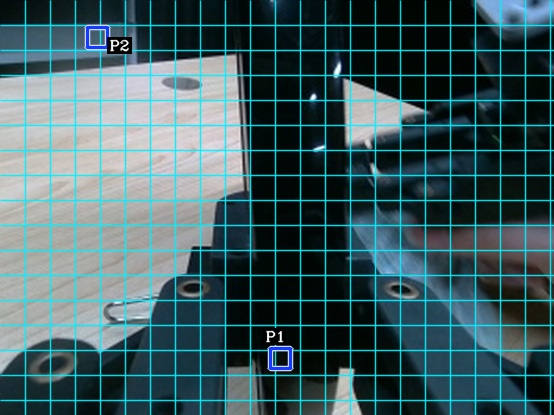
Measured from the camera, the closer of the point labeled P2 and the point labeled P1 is the point labeled P1.
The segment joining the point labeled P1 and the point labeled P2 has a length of 194 centimeters.
